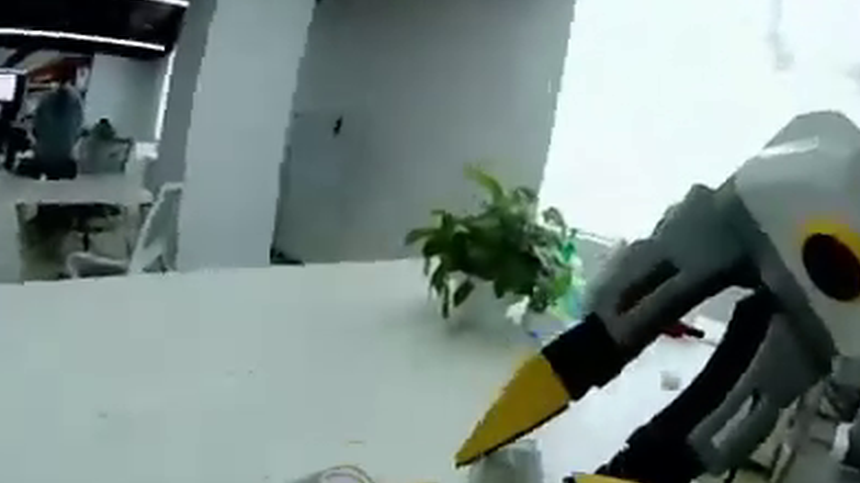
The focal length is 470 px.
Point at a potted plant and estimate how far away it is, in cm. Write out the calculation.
Location: (507, 246)
Endpoints: (439, 209), (547, 306)
Size in pixels = sqrt((547 - 439)^2 + (306 - 209)^2) = 145 px
Actual size: about 34.9 cm
Distance = focal length * actual size / size in pixels = 470 * 34.9 / 145 = 113.1 cm
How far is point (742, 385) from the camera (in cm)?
14.3
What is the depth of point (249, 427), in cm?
52.3
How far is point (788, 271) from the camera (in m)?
0.13
